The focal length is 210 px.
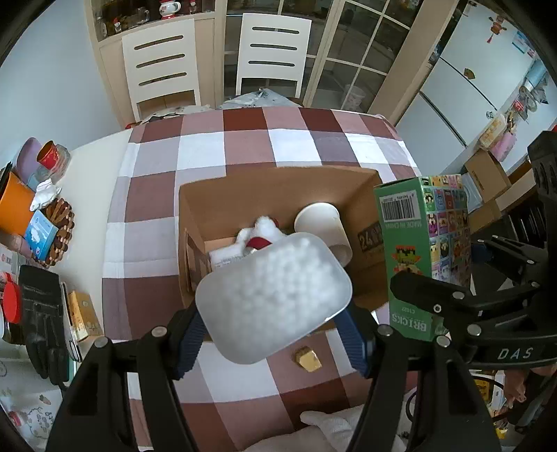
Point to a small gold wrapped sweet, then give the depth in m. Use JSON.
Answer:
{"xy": [307, 358], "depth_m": 0.283}

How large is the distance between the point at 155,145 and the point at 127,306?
1.187 feet

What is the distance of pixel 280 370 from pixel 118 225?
15.52 inches

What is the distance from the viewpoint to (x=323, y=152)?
1.540ft

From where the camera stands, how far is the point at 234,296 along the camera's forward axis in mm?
87

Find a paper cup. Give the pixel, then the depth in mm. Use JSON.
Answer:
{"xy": [322, 224], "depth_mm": 274}

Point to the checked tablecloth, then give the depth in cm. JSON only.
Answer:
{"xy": [243, 153], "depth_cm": 44.2}

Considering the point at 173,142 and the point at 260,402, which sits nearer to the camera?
the point at 260,402

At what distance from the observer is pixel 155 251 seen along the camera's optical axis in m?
0.34

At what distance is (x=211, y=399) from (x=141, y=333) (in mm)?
158

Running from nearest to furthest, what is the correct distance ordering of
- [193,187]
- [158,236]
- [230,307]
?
[230,307], [193,187], [158,236]

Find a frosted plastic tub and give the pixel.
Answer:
(273, 297)

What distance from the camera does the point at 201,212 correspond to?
26.3 centimetres

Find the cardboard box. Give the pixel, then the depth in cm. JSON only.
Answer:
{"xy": [264, 188], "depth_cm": 24.6}

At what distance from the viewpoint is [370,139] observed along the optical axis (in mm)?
511

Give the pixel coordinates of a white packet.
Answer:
(227, 257)

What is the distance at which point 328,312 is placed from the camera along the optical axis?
0.283 feet

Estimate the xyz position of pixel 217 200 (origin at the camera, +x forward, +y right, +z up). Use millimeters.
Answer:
(247, -69, 41)

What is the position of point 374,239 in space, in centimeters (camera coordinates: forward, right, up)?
(25.9, 12.9, -0.6)

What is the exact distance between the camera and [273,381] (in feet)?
0.94

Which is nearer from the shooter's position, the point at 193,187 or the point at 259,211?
the point at 193,187

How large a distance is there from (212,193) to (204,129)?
323 millimetres

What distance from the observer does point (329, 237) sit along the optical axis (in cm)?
26.3
